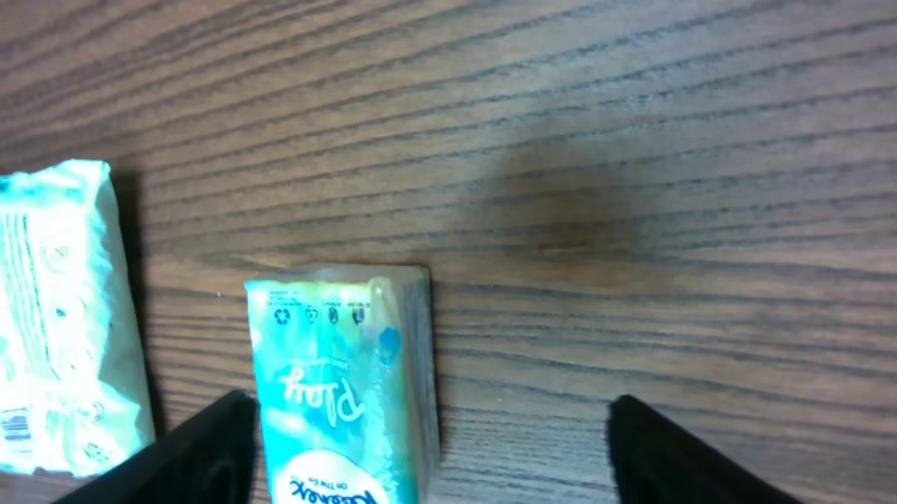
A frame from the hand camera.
left or right of the gripper, the Kimberly-Clark pack at pixel [76, 420]?
left
How much should the claw move across and up or down to aim at the small packet at pixel [341, 333]?
1.1 in to the left, 0.0 in up
if the hand moves 2.8 in straight ahead, does it still fall short of the Kimberly-Clark pack at pixel [76, 420]
(yes/no)
no
For the Kimberly-Clark pack at pixel [76, 420], give the up-or-down offset from the gripper's boresight in the wrist image.
2.2 in down
